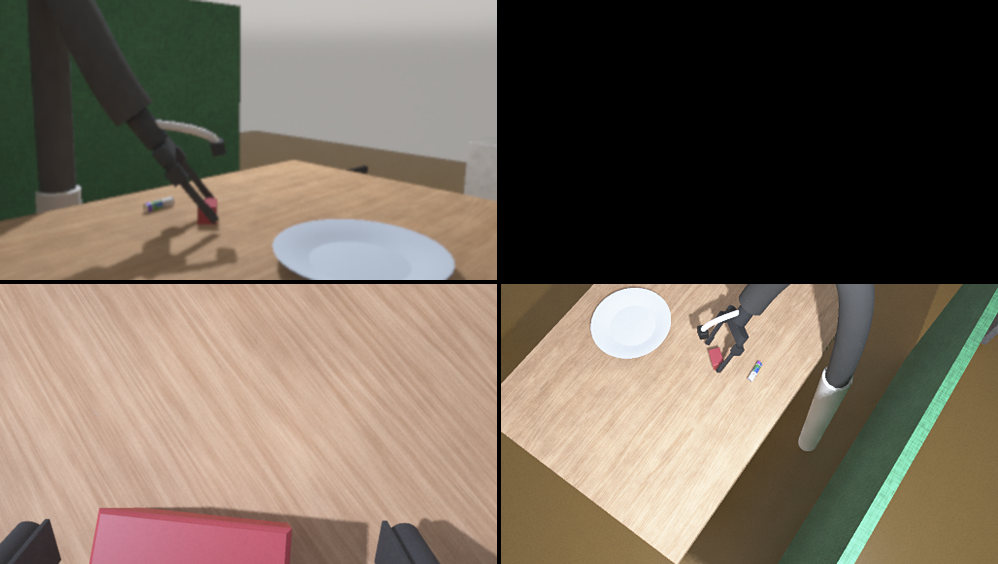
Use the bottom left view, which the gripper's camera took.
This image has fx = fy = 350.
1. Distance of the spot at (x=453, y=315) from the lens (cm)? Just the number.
13.5
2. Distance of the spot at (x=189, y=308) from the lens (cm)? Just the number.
14.5
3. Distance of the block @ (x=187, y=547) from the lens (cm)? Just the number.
9.0
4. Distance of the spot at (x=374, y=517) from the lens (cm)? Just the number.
12.0
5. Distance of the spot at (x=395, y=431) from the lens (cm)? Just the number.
12.7
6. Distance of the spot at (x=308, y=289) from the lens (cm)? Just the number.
14.3
